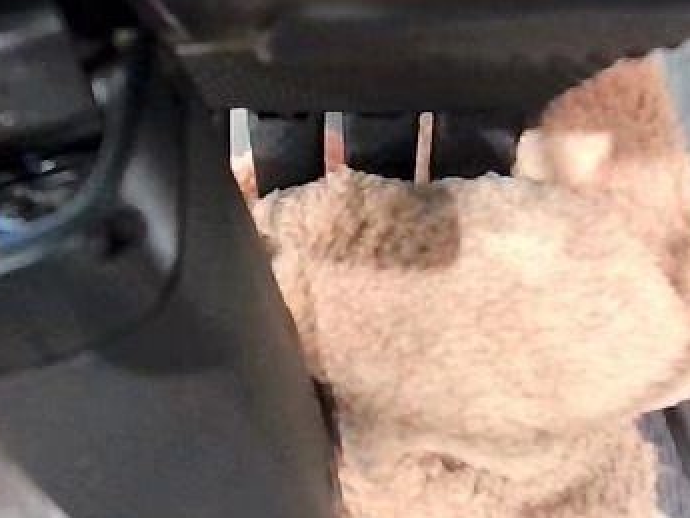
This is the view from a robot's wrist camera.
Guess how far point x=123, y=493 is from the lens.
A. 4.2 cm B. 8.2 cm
B
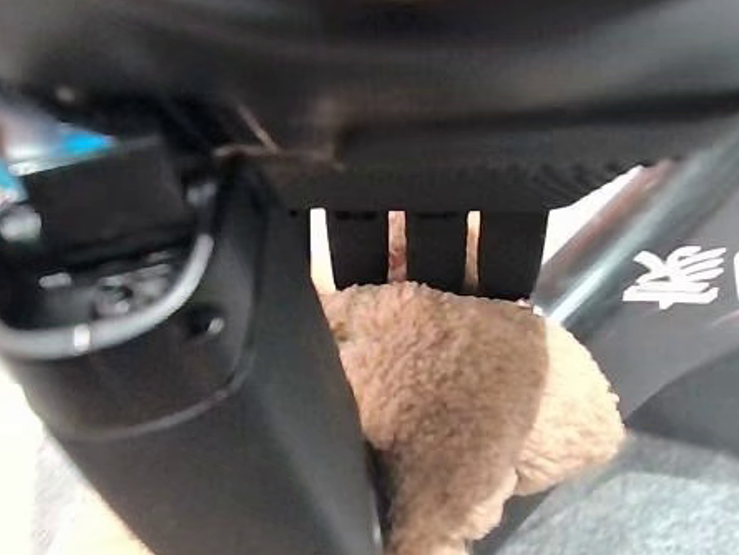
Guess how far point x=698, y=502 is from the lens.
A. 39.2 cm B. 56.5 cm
A
